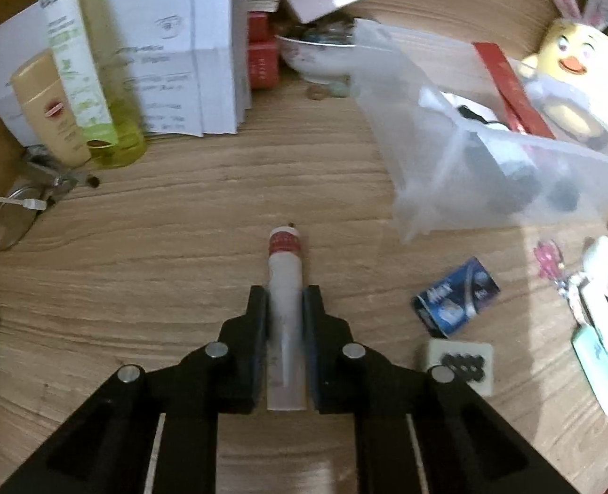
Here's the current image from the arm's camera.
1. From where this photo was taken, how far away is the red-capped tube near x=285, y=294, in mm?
118 millimeters
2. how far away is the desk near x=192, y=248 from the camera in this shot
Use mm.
147 millimeters
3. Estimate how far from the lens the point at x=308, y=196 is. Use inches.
6.7 inches
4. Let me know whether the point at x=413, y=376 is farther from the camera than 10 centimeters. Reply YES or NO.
NO
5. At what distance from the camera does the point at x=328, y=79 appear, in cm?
23.8 centimeters
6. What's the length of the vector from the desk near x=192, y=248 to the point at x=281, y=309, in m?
0.065 meters
